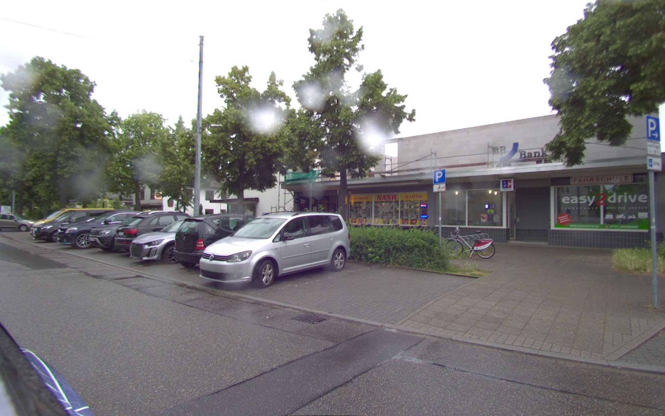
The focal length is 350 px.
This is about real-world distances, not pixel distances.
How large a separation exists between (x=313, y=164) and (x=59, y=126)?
23.0 metres

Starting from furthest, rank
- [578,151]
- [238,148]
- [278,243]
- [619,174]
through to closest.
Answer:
[238,148], [619,174], [578,151], [278,243]

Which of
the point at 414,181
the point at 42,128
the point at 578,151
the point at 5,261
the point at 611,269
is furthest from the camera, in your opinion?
the point at 42,128

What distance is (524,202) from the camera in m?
19.2

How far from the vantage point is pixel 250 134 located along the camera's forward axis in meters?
20.7

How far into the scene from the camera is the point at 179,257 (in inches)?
380

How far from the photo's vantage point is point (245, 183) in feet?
76.3

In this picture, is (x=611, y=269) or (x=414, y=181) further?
(x=414, y=181)

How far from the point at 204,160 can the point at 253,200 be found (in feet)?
52.7

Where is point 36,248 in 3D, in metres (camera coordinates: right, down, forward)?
(-14.48, 2.01, 17.20)

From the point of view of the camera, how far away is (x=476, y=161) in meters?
19.1

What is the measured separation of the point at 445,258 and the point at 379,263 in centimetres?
194

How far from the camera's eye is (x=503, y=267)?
33.1ft

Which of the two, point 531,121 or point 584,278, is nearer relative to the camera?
point 584,278

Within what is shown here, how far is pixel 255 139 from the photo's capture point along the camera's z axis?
20.5m

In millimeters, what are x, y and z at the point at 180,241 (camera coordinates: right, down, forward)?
(-4137, 938, 9709)

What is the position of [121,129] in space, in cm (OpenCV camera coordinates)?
(-1969, -717, 3302)

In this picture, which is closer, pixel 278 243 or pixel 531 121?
pixel 278 243

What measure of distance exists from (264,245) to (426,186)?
619 inches

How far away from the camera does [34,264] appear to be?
11017 mm

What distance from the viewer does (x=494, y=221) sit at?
61.7 ft

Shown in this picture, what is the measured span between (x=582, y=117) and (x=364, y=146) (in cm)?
778

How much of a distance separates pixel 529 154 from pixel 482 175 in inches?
94.8
